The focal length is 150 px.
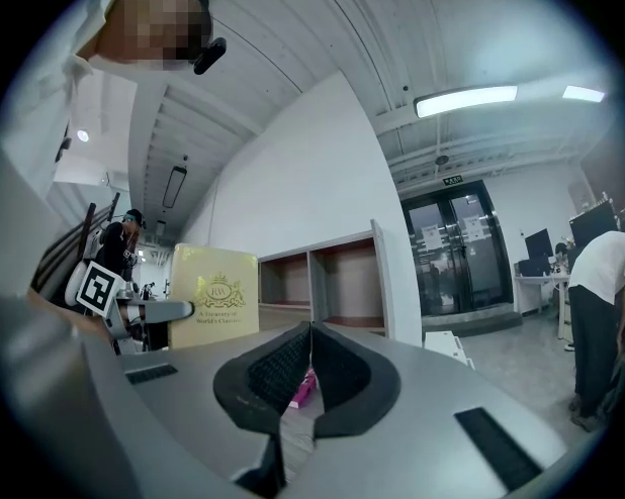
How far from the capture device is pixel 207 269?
0.245 metres

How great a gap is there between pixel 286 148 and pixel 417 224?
2970 millimetres

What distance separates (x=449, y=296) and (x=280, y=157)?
3432mm

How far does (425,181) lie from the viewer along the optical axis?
2.367 meters

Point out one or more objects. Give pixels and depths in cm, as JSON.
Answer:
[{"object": "shelf", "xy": [334, 282], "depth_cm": 63.7}]

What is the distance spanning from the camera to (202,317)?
21.5cm

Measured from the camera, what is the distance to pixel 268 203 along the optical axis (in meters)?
1.022

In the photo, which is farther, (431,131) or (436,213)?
(436,213)

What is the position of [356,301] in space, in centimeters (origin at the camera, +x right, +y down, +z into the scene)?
(17.1, 20.3, 56.8)

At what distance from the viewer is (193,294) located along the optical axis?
219 millimetres

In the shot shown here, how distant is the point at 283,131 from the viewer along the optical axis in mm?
1109

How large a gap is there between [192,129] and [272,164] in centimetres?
136.5

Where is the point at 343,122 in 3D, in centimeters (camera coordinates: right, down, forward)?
(18.9, -76.3, 75.0)

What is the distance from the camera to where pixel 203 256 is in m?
0.246

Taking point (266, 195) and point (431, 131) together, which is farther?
point (431, 131)

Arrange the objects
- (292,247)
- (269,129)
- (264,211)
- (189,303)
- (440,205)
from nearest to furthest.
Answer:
1. (189,303)
2. (292,247)
3. (264,211)
4. (269,129)
5. (440,205)

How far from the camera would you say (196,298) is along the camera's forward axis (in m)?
0.219

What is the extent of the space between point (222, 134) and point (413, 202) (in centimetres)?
360.4
